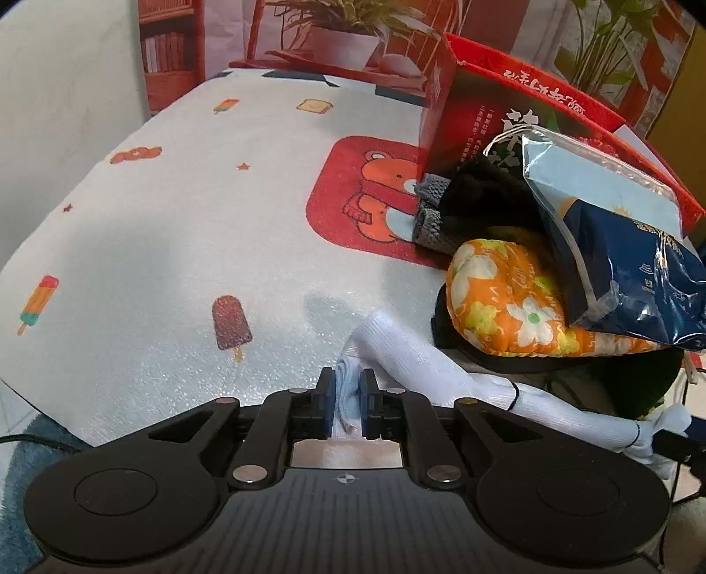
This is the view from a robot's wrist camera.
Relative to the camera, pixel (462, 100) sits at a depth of 8 inches.
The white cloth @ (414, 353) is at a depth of 6 inches.
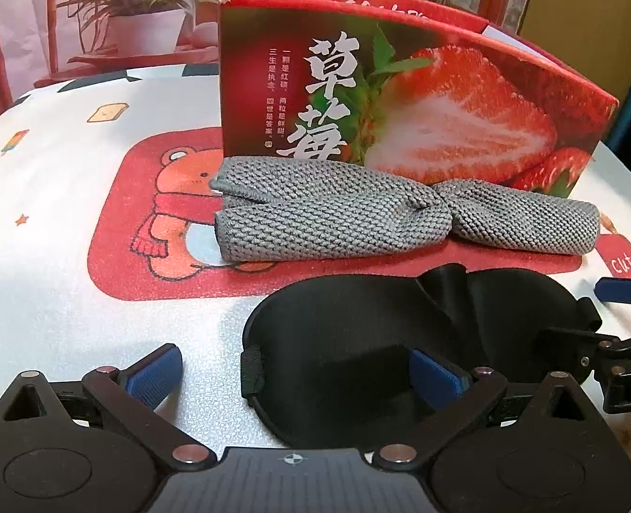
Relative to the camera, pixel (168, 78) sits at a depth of 14 inches.
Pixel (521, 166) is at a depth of 9 inches.
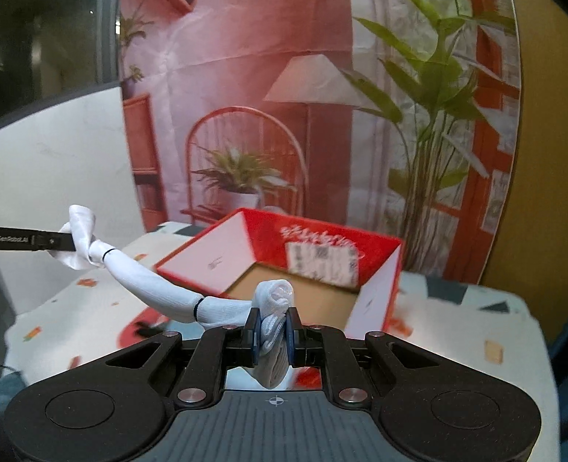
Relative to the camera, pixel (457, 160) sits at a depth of 20 inches.
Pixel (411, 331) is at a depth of 16 inches.
